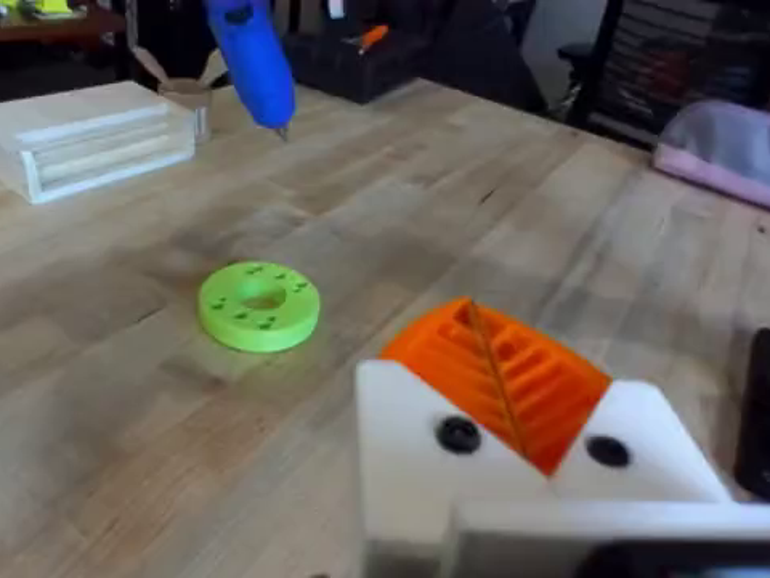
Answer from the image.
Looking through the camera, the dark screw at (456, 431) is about 11.3 cm away.
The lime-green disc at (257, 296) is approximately 8.9 cm in width.
